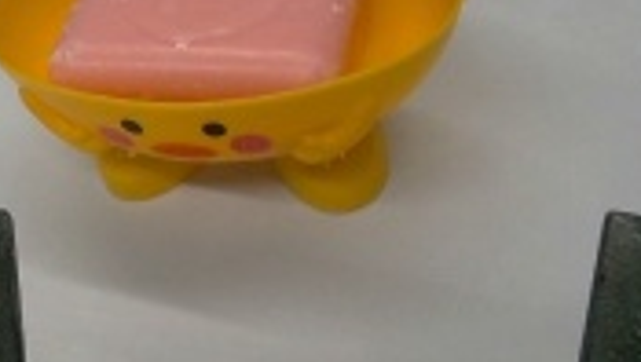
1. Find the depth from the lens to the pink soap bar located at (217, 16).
Approx. 0.20m.
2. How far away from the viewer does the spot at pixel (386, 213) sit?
Approx. 0.22m.
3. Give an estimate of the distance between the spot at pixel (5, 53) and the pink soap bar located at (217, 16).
Approx. 0.06m.
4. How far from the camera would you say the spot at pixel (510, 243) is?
Approx. 0.21m.
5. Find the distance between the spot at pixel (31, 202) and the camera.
Approx. 0.24m.
